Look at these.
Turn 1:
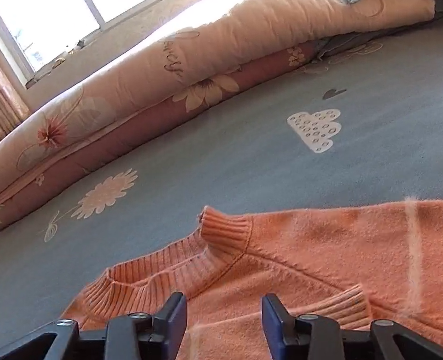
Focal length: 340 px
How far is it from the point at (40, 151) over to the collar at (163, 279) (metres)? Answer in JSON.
{"result_m": 0.610}
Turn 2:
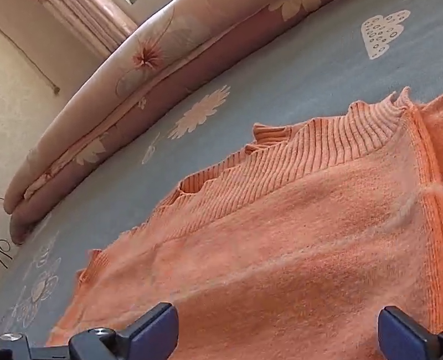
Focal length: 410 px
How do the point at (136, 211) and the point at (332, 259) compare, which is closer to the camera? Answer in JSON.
{"result": "point at (332, 259)"}
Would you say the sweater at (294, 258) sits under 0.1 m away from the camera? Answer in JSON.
{"result": false}
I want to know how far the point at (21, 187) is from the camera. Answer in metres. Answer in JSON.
{"result_m": 1.411}
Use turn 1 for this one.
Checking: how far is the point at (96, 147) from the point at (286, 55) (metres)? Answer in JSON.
{"result_m": 0.475}
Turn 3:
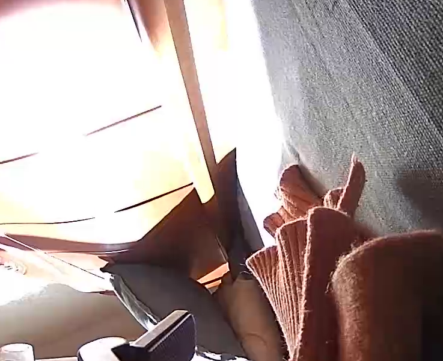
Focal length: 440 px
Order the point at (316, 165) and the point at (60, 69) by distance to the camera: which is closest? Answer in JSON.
{"result": "point at (316, 165)"}
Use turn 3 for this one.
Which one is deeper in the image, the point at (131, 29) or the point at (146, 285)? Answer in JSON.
{"result": "point at (146, 285)"}
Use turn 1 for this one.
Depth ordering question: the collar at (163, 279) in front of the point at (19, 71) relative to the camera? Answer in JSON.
{"result": true}
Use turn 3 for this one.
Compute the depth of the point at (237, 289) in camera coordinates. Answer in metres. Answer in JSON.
{"result_m": 1.030}
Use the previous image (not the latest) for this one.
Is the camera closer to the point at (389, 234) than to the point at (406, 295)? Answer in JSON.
{"result": false}
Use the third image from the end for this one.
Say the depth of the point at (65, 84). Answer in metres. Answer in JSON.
{"result_m": 2.205}
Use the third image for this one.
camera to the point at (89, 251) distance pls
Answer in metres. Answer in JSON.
{"result_m": 0.940}
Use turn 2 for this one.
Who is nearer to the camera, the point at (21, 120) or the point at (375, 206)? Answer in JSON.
{"result": "point at (375, 206)"}
